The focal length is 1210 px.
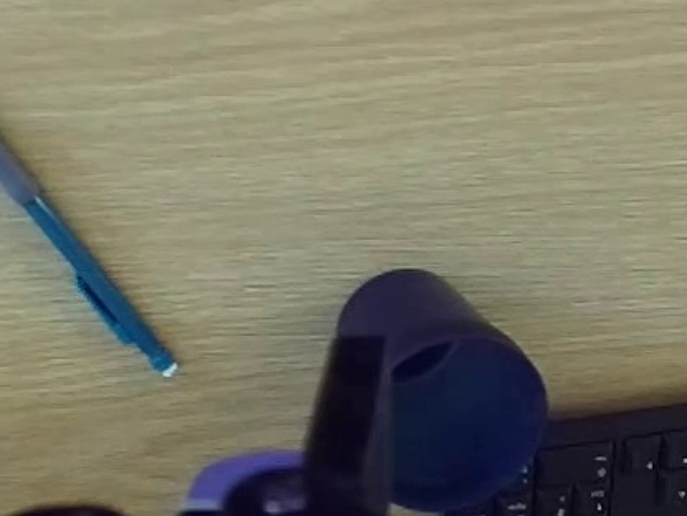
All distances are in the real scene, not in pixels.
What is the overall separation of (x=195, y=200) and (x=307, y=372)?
0.092 metres

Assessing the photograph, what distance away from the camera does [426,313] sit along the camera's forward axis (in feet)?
1.496

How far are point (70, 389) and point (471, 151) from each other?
7.34 inches

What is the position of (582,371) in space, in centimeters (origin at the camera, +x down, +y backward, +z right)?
(5.1, -54.1, 10.8)

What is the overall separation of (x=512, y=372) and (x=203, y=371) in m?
0.139

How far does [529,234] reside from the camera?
0.509m

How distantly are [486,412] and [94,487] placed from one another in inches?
7.05

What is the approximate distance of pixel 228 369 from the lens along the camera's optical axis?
512mm

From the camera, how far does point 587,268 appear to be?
1.708 feet

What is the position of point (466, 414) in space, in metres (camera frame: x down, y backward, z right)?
(0.057, -0.443, 0.045)

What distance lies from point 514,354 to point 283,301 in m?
0.111

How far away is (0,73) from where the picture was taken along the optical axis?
1.468ft

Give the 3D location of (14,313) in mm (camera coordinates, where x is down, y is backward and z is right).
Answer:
(21, -486, -124)

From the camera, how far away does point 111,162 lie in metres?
0.467

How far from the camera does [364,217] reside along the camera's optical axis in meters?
0.494

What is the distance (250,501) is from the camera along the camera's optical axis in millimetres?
116

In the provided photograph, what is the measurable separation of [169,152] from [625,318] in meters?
0.213

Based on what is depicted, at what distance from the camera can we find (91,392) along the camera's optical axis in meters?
0.506
